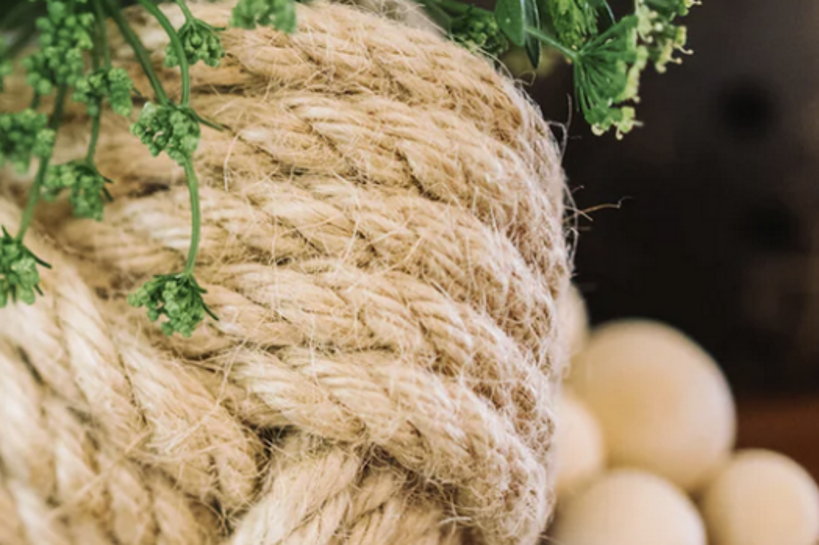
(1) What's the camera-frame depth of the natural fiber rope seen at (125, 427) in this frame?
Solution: approximately 30.1 cm
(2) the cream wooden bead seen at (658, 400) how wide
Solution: approximately 2.8 cm
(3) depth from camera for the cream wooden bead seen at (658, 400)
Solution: approximately 36.0 cm
